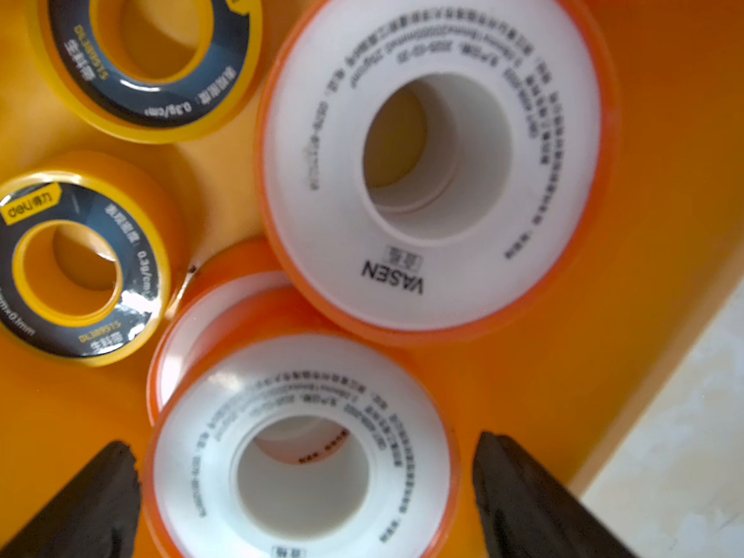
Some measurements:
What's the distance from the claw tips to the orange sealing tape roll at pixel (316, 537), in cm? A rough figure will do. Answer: 2 cm
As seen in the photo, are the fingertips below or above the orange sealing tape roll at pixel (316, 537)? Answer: above
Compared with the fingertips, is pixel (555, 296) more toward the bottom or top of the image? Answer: top
